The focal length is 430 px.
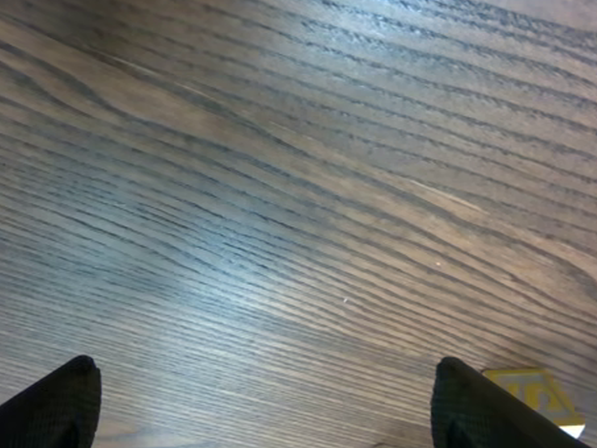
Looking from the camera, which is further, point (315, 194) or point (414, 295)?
point (414, 295)

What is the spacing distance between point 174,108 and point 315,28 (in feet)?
0.155

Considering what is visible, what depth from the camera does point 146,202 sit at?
0.465 feet

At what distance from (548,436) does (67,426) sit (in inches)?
3.23

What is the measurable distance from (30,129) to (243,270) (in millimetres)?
85

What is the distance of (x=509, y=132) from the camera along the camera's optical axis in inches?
5.70

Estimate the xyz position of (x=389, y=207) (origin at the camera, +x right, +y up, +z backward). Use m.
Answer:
(0.031, 0.006, -0.154)

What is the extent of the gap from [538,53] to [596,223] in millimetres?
73

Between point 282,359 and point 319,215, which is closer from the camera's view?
point 319,215

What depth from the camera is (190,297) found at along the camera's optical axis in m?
0.164

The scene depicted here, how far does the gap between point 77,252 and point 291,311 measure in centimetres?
8.5

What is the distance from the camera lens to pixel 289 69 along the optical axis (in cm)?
12.6

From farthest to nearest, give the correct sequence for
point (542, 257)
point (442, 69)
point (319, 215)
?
1. point (542, 257)
2. point (319, 215)
3. point (442, 69)

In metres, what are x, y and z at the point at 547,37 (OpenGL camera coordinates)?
(0.072, 0.054, -0.131)

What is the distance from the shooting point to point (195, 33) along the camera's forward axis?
118 mm

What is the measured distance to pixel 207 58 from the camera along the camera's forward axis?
4.78 inches

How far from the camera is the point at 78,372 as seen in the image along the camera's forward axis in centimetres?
8.2

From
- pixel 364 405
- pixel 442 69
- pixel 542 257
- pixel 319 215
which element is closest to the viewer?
pixel 442 69

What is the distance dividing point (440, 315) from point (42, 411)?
0.154 metres

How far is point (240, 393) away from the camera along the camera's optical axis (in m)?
0.196

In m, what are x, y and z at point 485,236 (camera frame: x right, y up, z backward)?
(0.069, -0.005, -0.165)

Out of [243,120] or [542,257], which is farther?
[542,257]

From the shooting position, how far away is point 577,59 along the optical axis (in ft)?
0.444
